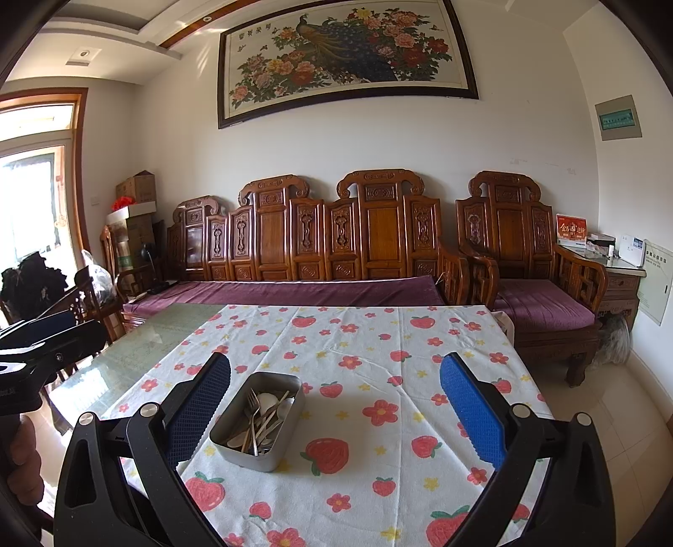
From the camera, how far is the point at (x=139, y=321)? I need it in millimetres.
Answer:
Approximately 1382 millimetres.
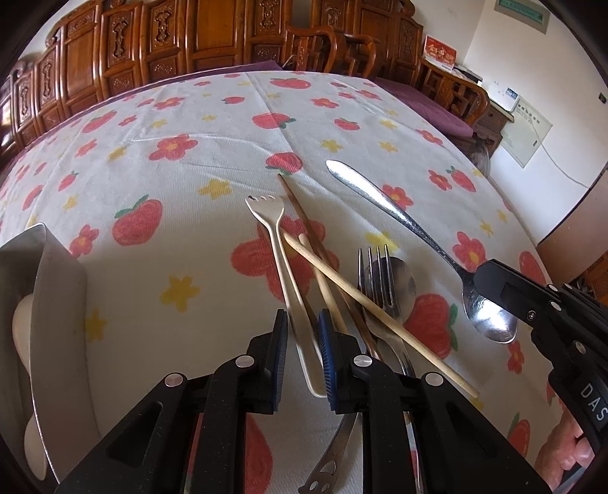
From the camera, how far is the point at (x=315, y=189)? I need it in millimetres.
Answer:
Approximately 194 millimetres.
